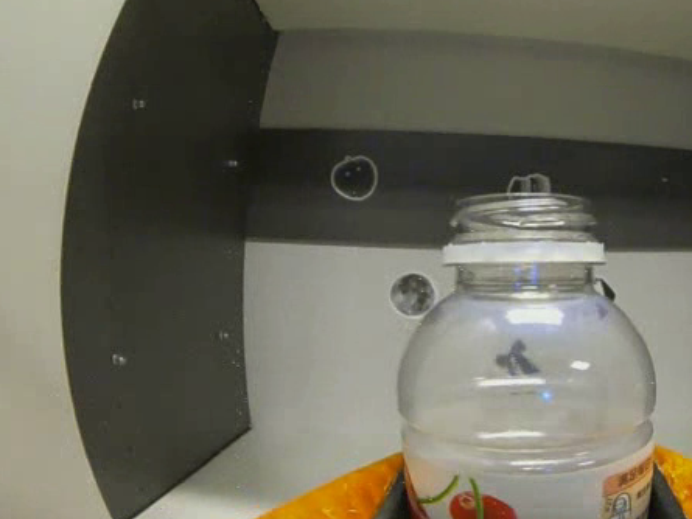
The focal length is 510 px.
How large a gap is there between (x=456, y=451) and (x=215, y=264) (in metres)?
0.330

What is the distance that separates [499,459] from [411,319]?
0.354m

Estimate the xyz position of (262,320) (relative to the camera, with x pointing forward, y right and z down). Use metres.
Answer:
(0.464, -0.081, 0.063)

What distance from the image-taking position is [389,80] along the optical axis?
436mm

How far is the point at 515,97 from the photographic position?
418mm

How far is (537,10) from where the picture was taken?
0.358 metres

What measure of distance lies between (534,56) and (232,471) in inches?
19.05

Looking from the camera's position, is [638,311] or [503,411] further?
[638,311]

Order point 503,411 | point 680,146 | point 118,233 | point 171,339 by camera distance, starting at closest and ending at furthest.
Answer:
point 503,411 → point 118,233 → point 171,339 → point 680,146

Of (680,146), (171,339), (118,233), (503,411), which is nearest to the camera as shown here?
(503,411)

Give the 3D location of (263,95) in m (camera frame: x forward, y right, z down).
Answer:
(0.455, -0.089, -0.169)

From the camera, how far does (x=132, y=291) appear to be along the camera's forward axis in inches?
10.62

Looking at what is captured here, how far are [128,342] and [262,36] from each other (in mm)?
318

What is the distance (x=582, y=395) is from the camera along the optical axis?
9.0 cm

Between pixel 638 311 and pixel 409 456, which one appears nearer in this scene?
pixel 409 456

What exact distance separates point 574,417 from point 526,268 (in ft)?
0.123

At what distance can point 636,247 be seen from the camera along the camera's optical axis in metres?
0.405

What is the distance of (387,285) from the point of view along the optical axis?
443mm

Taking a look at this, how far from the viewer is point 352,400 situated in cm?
45.5

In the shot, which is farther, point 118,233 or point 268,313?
point 268,313

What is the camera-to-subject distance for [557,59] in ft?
1.336

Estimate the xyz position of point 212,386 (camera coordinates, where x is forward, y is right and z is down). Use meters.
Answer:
(0.384, -0.114, 0.111)

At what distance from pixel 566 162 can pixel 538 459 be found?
0.389 metres
